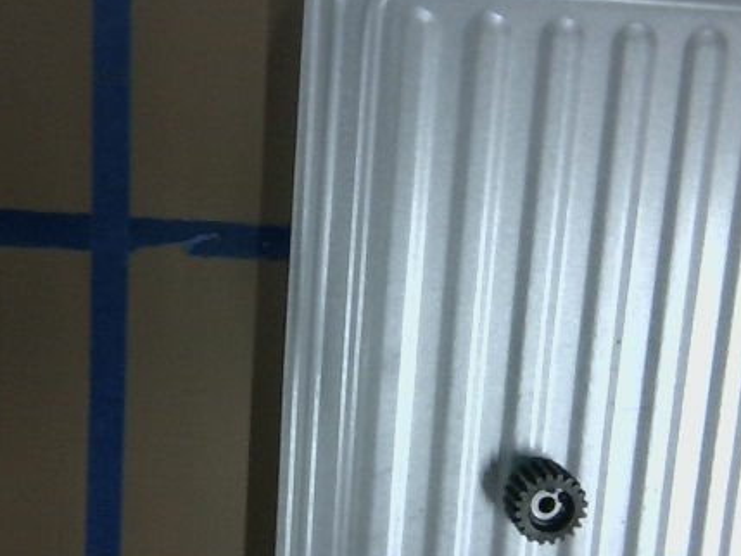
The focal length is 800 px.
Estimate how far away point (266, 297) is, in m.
0.223
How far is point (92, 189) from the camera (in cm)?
21.5
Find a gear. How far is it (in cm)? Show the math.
Pixel: (543, 494)
Edges: (513, 470), (572, 528)
Size in pixels = sqrt((572 - 513)^2 + (528 - 470)^2) = 83 px
Real size: about 2.2 cm
Depth = focal length * real size / size in pixels = 800 * 2.2 / 83 = 21.2 cm
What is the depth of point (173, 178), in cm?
21.7
